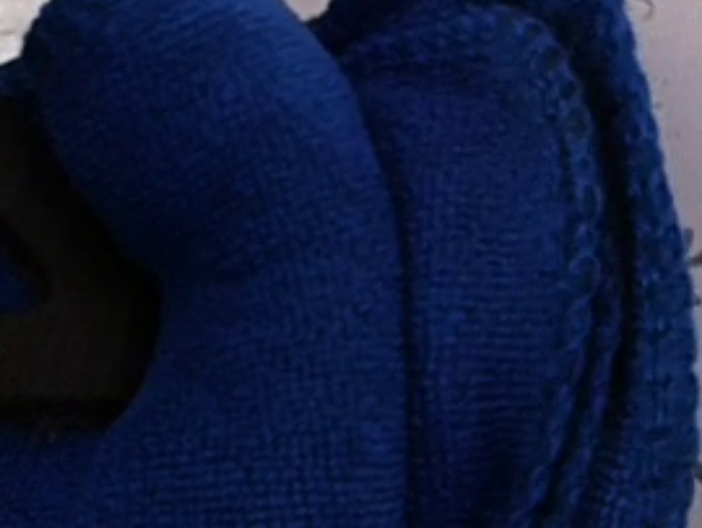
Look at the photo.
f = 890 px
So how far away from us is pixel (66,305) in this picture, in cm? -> ~9.1 cm
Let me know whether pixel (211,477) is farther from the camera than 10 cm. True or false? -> False
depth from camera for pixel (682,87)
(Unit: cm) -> ~9.2 cm
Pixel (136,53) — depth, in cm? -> ~8.7 cm
